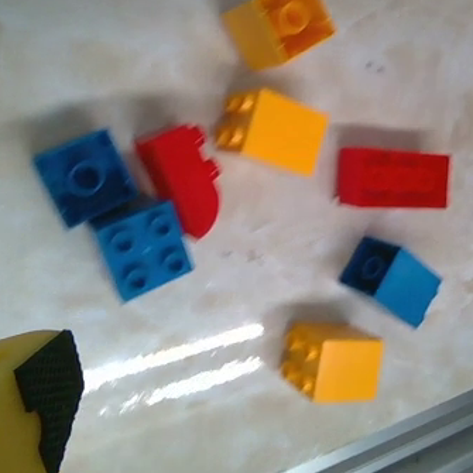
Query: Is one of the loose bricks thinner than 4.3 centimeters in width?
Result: Yes
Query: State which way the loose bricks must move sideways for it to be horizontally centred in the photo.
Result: left
